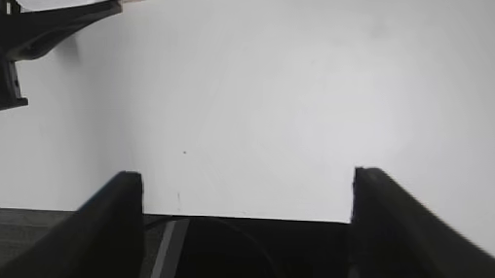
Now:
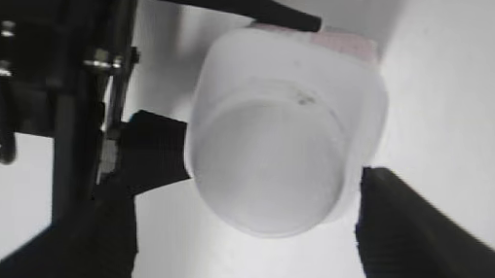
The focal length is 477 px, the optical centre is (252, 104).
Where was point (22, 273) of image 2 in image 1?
on the gripper
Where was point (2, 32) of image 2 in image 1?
out of view
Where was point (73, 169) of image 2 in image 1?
out of view
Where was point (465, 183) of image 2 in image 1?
out of view
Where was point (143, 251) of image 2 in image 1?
[103, 150]
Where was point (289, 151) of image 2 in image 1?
out of view
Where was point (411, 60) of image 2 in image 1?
out of view
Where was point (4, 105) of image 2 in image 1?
out of view
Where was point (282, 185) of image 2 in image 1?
out of view
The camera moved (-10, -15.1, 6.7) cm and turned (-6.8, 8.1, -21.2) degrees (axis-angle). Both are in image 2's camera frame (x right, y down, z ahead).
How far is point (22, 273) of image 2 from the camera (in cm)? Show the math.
Same point in image 1: it moves with the camera, so can't triangulate
Depth ≈ 7.5 cm
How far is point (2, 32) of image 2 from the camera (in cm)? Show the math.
Same point in image 1: out of view, so can't triangulate
Depth ≈ 14.6 cm
